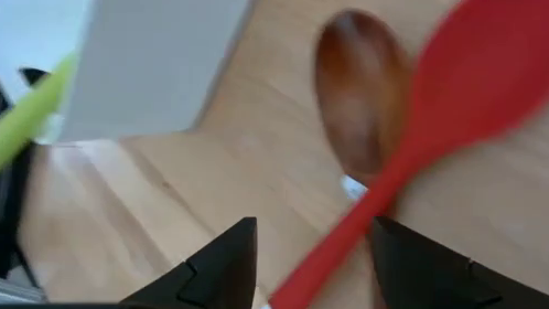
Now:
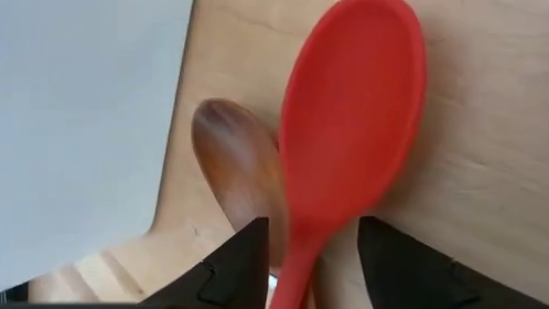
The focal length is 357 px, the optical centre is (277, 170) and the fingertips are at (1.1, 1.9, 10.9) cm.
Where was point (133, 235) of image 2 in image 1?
[169, 130]
